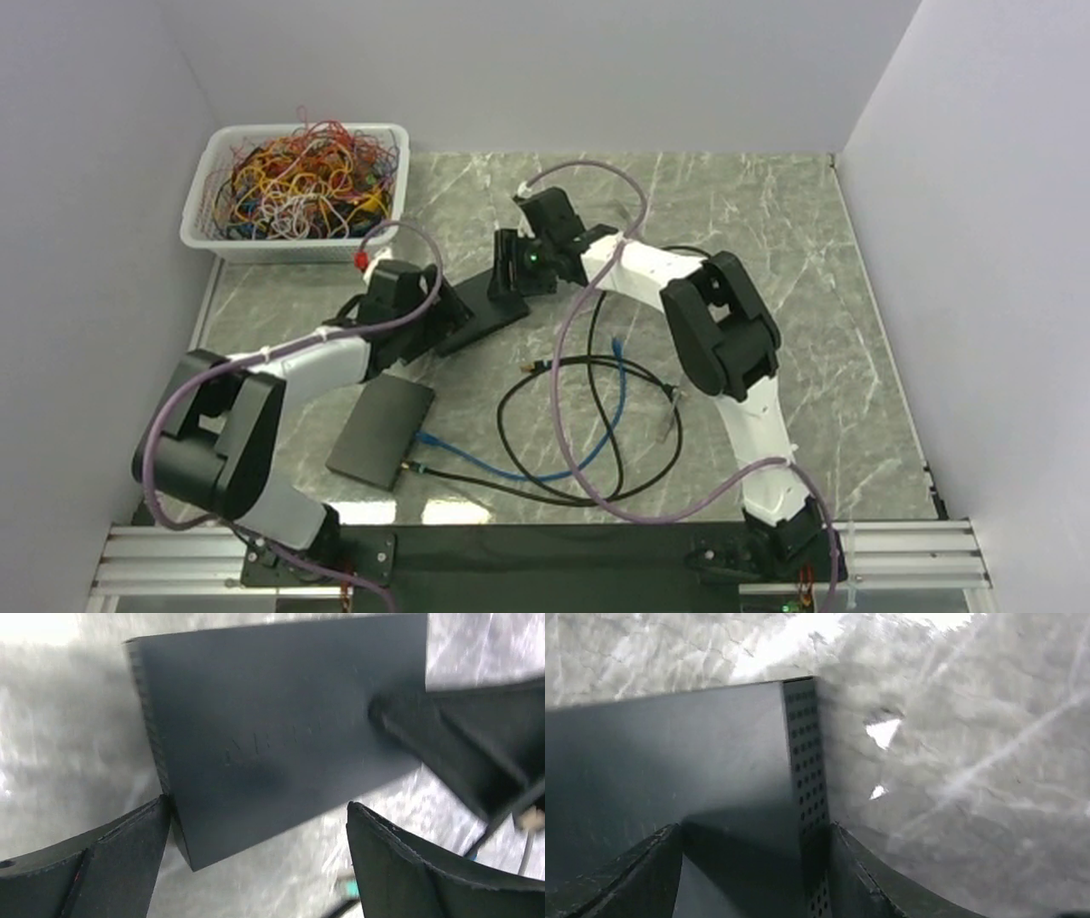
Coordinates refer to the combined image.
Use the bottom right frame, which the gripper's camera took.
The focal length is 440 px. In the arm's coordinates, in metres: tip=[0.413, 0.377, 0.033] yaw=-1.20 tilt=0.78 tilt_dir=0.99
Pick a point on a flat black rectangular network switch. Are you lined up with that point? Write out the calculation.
Flat black rectangular network switch: pixel (637, 772)
Going straight down, the gripper lands at: (752, 835)
Error right in the image ≈ -0.040 m
Error up in the image ≈ 0.020 m
Image right, in the arm's axes = (cos(yaw), sin(yaw)) = (cos(-1.20), sin(-1.20)) = (0.362, -0.932)
Image up, in the arm's axes = (-sin(yaw), cos(yaw)) = (0.932, 0.362)
Move = error right * image right + error up * image up = -0.040 * (0.362, -0.932) + 0.020 * (0.932, 0.362) = (0.004, 0.045) m
Goal = tip + move = (0.413, 0.377) + (0.004, 0.045) = (0.417, 0.422) m
Distance to move = sqrt(0.004^2 + 0.045^2) = 0.045 m
Lined up (within 0.02 m)? 0.045 >= 0.02, so no
